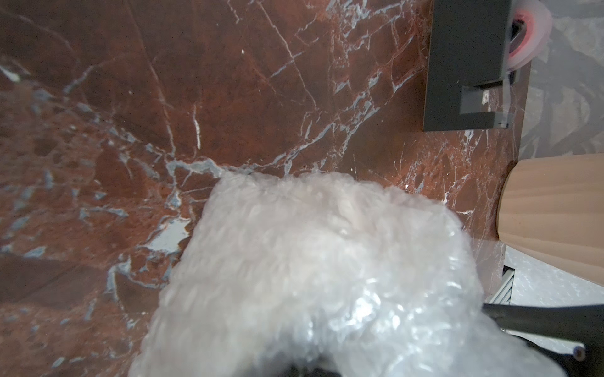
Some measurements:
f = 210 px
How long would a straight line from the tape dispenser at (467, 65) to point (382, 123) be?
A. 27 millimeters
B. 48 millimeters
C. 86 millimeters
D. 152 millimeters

C

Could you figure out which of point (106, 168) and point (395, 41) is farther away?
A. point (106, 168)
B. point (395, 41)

B

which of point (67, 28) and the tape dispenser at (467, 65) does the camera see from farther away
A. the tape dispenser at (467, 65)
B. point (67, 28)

A

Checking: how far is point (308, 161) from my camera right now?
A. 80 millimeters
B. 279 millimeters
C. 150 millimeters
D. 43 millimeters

C

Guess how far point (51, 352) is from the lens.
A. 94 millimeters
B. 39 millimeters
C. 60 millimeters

A

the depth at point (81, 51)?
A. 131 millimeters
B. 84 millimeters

B

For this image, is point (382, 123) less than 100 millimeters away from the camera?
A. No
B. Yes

A

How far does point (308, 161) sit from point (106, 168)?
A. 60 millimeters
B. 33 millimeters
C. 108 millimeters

C

